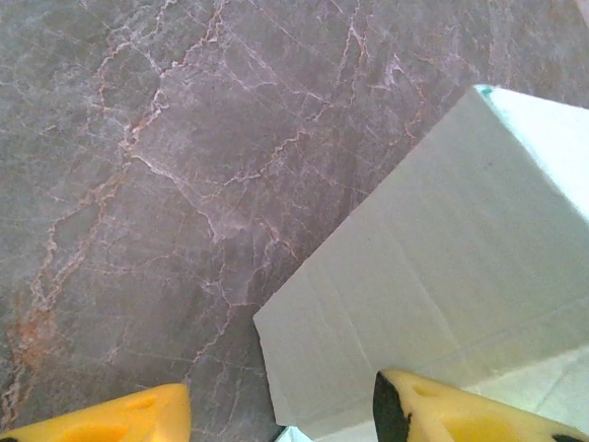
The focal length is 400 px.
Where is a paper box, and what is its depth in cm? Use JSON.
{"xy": [462, 276], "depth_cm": 7.7}
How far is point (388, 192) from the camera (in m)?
0.091
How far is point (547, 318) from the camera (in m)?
0.064
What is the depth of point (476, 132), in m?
0.073
